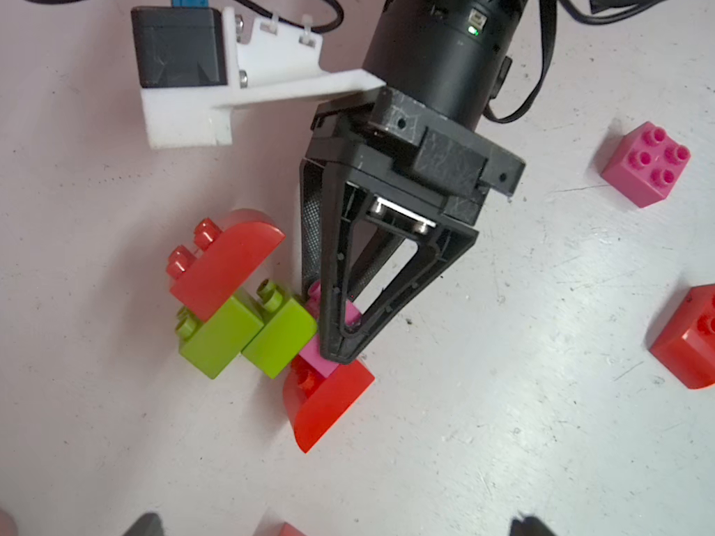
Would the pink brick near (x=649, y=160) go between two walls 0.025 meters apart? No.
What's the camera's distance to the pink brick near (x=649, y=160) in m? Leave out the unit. 0.262
